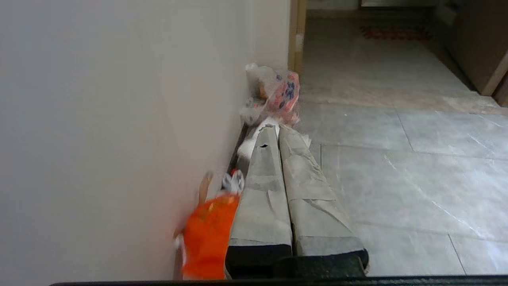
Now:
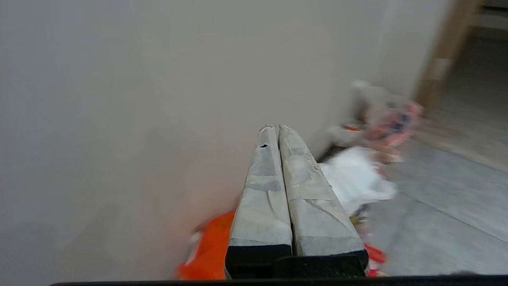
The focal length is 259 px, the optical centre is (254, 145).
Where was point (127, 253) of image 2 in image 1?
[182, 174]
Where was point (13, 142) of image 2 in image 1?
[134, 64]
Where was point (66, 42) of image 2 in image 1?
out of view
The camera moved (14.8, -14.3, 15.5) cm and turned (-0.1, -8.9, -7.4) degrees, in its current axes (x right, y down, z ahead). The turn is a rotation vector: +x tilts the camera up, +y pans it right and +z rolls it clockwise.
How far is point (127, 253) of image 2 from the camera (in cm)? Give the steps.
Same point in image 1: (182, 174)
Lens distortion: small
Corrected for the turn = (182, 174) rotated by (0.1, 8.9, 7.4) degrees = (221, 166)
Parallax in x = 221 - 127 = 94 px
Pixels from centre = 221 - 254 = -33 px
Depth = (focal length · move right - pixels from centre · move ahead) / parallax = (259 · 14.8 - (-33) · 15.5) / 94 = (3833.2 - (-511.5)) / 94 = 4344.7 / 94 = 46.2 cm
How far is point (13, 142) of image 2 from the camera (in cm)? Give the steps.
Same point in image 1: (134, 64)
Lens distortion: small
Corrected for the turn = (134, 64) rotated by (0.1, 8.9, 7.4) degrees = (190, 56)
Parallax in x = 190 - 13 = 177 px
Pixels from centre = 190 - 254 = -64 px
Depth = (focal length · move right - pixels from centre · move ahead) / parallax = (259 · 14.8 - (-64) · 15.5) / 177 = (3833.2 - (-992)) / 177 = 4825.2 / 177 = 27.3 cm
